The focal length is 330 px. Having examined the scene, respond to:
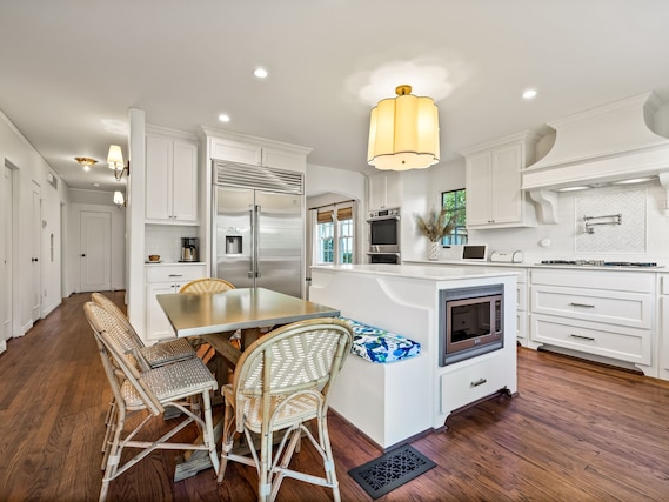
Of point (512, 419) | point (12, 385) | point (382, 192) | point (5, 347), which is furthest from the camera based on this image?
point (382, 192)

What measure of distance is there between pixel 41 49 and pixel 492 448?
4101mm

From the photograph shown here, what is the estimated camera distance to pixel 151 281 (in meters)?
3.83

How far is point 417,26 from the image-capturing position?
217 cm

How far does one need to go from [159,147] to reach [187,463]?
3.63m

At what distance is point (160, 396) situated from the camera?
4.92 feet

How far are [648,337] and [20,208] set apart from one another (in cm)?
711

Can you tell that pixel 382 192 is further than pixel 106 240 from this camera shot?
No

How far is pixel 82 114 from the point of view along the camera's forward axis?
3711 millimetres

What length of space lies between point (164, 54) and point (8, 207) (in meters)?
3.15

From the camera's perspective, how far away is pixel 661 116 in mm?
3254

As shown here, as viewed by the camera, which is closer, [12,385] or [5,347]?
[12,385]

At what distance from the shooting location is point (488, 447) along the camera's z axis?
192cm

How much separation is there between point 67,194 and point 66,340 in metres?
5.38

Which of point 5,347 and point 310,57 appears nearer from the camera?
point 310,57

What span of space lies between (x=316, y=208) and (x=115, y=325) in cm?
630

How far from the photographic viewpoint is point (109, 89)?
3.11m

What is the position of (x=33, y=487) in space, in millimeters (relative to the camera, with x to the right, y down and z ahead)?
(-1438, 1131, 1610)

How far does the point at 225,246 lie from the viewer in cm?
420

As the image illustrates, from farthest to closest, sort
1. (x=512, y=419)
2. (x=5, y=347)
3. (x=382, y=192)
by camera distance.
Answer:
(x=382, y=192)
(x=5, y=347)
(x=512, y=419)

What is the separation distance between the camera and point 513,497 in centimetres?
153

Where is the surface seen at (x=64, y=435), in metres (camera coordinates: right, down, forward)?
(-1.64, 1.12, 2.05)

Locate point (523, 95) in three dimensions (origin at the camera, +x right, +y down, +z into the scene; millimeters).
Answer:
(1800, -1472, 3112)
